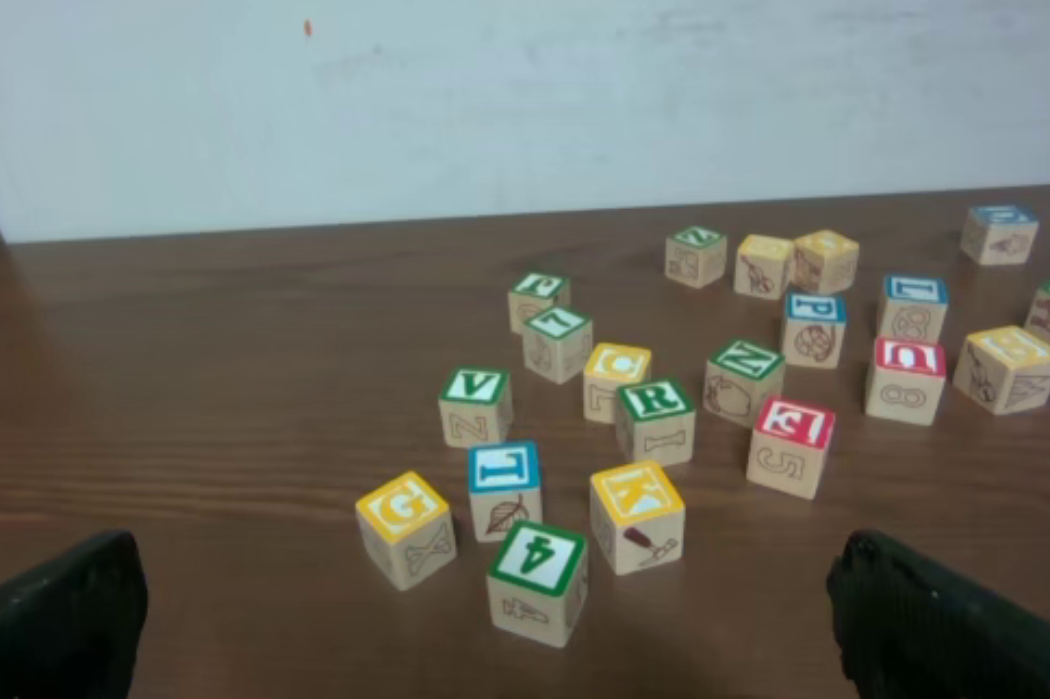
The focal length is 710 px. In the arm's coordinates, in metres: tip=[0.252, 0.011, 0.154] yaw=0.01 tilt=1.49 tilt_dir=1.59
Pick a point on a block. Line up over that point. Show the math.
Block: at (402, 513)
Spot straight below the gripper: below the picture
Offset right in the picture ≈ -0.044 m
Offset up in the picture ≈ 0.142 m
Picture right, in the arm's axes = (cos(yaw), sin(yaw)) = (cos(0.01), sin(0.01)) = (1.000, 0.010)
Picture up, in the arm's axes = (-sin(yaw), cos(yaw)) = (-0.010, 1.000)
Move = offset right · picture right + offset up · picture up = -0.044 · (1.000, 0.010) + 0.142 · (-0.010, 1.000) = (-0.045, 0.142) m
Target = tip + move = (0.252, 0.011) + (-0.045, 0.142) = (0.207, 0.153) m
Length of the move = √((-0.045)² + 0.142²) = 0.149 m
Lined up before the move (within 0.02 m)? 0.149 ≥ 0.02, so no
